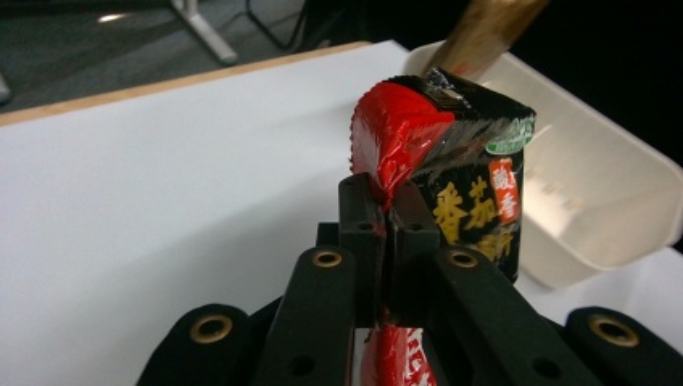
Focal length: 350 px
From the viewpoint of this photo, the surface at (189, 180) is two hundred sixty-three millimetres away.
Comparing how far the surface at (587, 182) and the surface at (474, 256) are from the camera, the nearer is the surface at (474, 256).
Relative to the camera, the surface at (16, 71) sits at a depth of one thousand one hundred thirty-one millimetres.
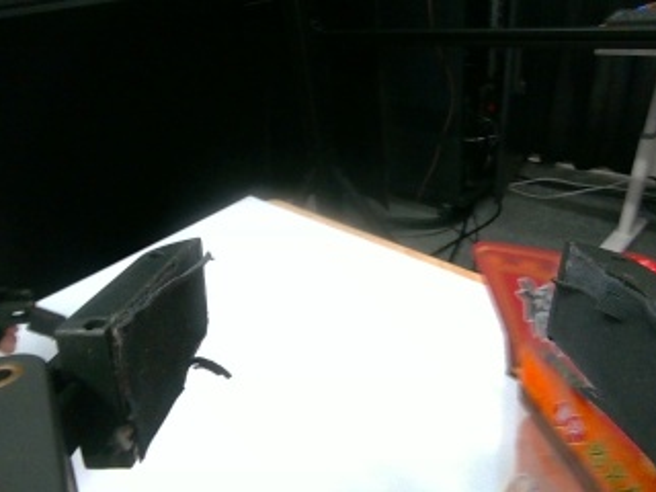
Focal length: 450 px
From the viewpoint of this photo, the surface at (534, 144) is two thousand two hundred two millimetres away.
Comparing how far the surface at (443, 199) and the surface at (85, 119) are from the camera, the nearer is the surface at (85, 119).
Relative to the camera, the surface at (552, 126) sits at a depth of two thousand ninety-two millimetres.
